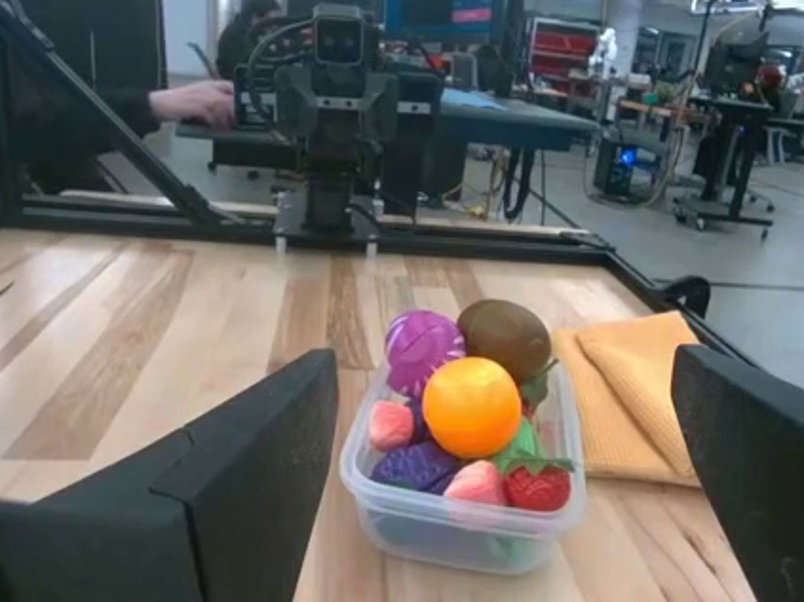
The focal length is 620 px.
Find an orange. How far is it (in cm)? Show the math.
Location: (470, 399)
Edge pixels: (422, 408), (519, 408)
Size in the image = 519 - 422 = 97 px
Physical size ≈ 5.1 cm
Distance from the camera = focal length · physical size / size in the image = 620 · 5.1 / 97 = 32.6 cm
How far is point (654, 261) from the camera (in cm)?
373.3
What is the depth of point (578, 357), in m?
0.517
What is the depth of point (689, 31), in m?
5.313
